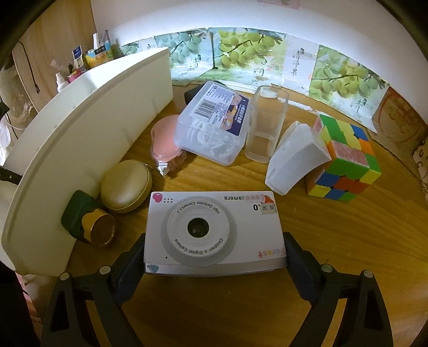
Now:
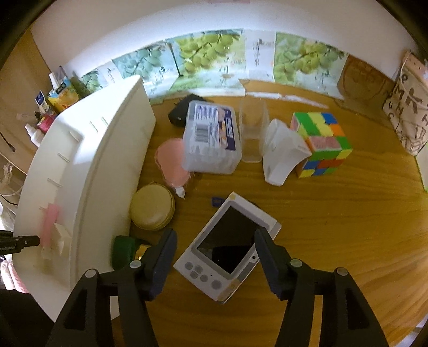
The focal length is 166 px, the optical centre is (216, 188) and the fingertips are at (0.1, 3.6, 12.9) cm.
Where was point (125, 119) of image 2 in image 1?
[135, 79]
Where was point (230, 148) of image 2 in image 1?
[233, 131]
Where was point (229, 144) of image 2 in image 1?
[233, 127]
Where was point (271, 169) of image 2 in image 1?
[277, 169]
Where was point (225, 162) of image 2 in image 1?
[223, 149]
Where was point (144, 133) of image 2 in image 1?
[153, 104]
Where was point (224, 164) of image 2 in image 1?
[222, 150]
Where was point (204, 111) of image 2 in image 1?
[219, 91]
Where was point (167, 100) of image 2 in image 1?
[192, 84]
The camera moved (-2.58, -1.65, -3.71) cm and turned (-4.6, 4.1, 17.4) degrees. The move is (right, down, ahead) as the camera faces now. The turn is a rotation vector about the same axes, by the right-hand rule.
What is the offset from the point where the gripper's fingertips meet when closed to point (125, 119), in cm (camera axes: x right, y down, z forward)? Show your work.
In image 1: (135, 79)
Lens distortion: too large to triangulate
Depth by eye ≈ 15.4 cm
Right of the camera ≈ -10.4 cm
Down from the camera ≈ -7.9 cm
Offset = (right, down, depth) - fingertips = (-10.4, -7.9, 15.4) - (0.1, 3.6, 12.9) = (-10.5, -11.5, 2.5) cm
Between the fingers? no
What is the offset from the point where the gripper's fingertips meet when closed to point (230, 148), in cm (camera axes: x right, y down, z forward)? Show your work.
In image 1: (233, 131)
Lens distortion: small
With the camera's turn undone = (233, 131) rotated by (4.6, -4.1, -17.4) degrees = (201, 115)
Shift in y = 115 - 148 = -33 px
Pixels from centre = 115 - 188 = -73 px
Depth = (focal length × move down - pixels from centre × move ahead) / shift = (166 × (-1.65) - (-73) × (-3.71)) / (-33) = (-273.9 - 270.83) / (-33) = -544.73 / (-33) = 16.5 cm
Right of the camera ≈ 1.4 cm
Down from the camera ≈ -4.2 cm
Offset = (right, down, depth) - fingertips = (1.4, -4.2, 16.5) - (0.1, 3.6, 12.9) = (1.3, -7.8, 3.6) cm
Between the fingers? no
